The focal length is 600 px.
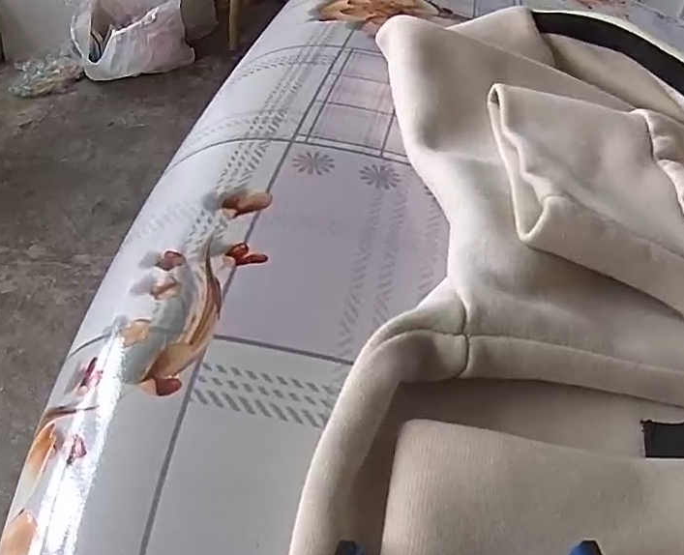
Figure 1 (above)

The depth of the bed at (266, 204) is 0.20 m.
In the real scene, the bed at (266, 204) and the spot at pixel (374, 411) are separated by 0.10 m, point to point.
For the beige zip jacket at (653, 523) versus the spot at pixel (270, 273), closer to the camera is the beige zip jacket at (653, 523).
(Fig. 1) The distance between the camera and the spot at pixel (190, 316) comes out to 0.17 m.
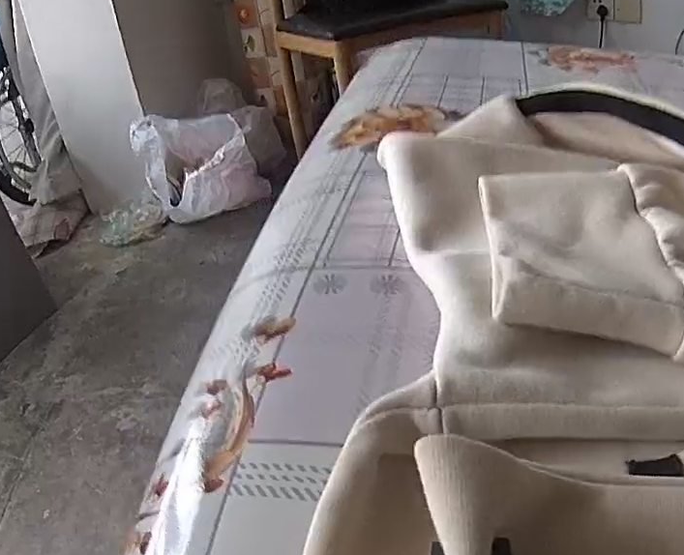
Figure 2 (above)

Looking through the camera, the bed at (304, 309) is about 0.25 m away.
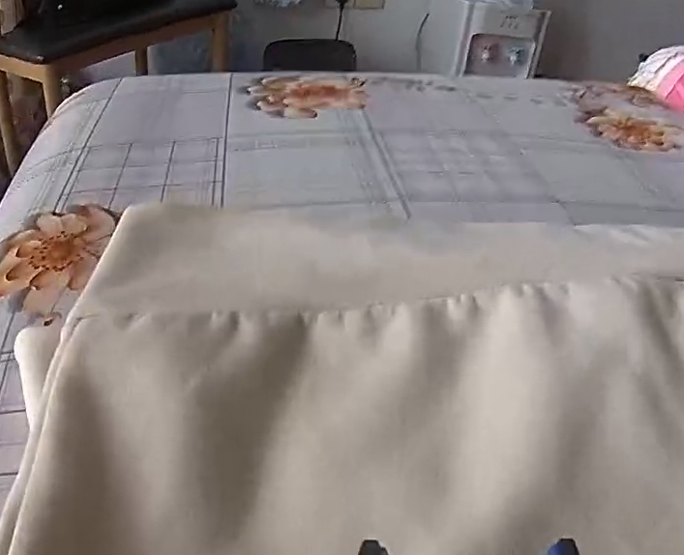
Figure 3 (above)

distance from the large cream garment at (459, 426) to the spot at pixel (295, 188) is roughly 0.21 m
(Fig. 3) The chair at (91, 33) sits 0.90 m from the camera.
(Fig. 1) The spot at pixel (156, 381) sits 0.15 m from the camera.
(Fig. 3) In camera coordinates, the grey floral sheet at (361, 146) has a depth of 0.39 m.
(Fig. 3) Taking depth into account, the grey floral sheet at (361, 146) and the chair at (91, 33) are 0.76 m apart.
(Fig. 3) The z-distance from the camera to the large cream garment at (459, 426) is 0.17 m.
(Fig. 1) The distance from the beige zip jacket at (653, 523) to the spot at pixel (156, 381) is 0.13 m.
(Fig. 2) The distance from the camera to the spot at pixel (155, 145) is 1.37 m.
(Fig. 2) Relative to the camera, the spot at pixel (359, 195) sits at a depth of 0.32 m.
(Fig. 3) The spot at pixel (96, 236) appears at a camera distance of 0.29 m.
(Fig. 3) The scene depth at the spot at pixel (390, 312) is 0.20 m.
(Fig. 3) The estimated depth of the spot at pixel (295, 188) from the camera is 0.34 m.
